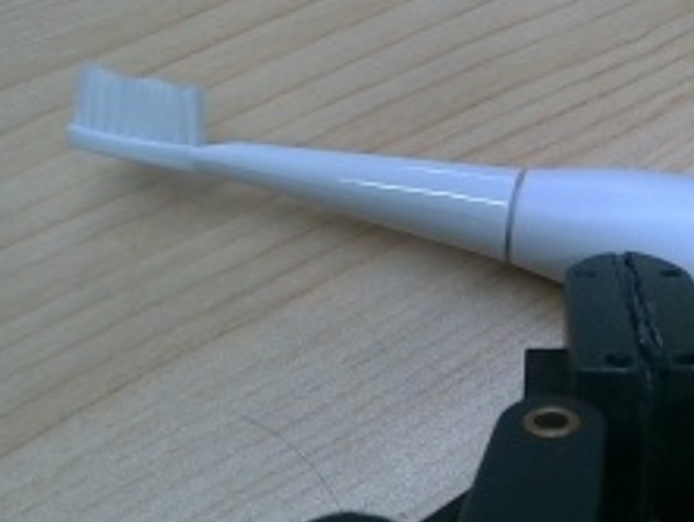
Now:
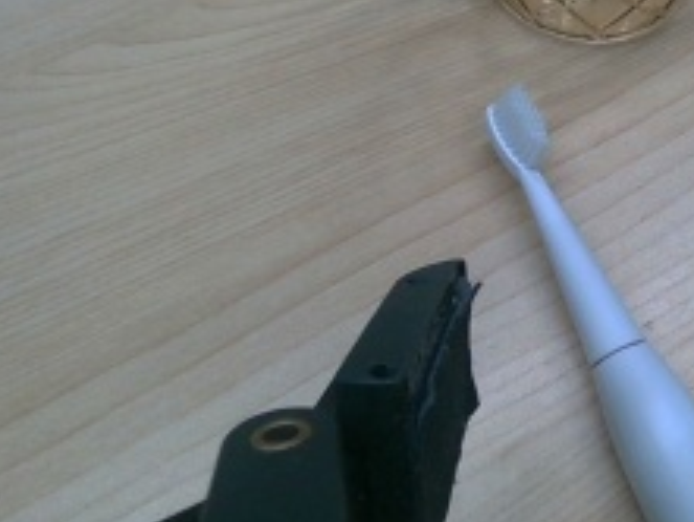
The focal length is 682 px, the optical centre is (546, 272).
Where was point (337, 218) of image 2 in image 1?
out of view
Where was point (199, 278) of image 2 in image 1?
out of view
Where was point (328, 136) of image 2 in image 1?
out of view
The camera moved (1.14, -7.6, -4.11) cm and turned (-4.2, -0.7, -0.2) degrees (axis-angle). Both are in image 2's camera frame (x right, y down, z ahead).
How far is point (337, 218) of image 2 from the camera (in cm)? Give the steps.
Match in image 1: out of view, so can't triangulate
Depth: about 19.6 cm
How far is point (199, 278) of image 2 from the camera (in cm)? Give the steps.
Match in image 1: out of view, so can't triangulate
Depth: about 18.8 cm
